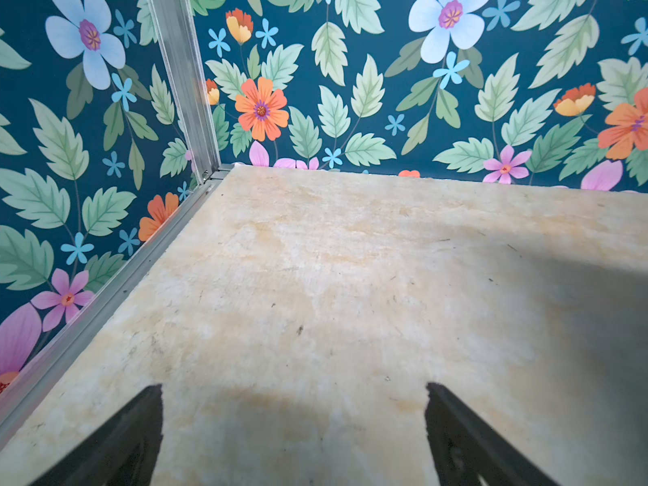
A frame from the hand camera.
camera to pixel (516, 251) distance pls 29.9 cm
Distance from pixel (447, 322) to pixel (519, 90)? 30.5 cm
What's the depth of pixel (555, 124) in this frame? 37.4 cm
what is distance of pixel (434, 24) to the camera 32.8 cm
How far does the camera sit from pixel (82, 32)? 24.4 cm
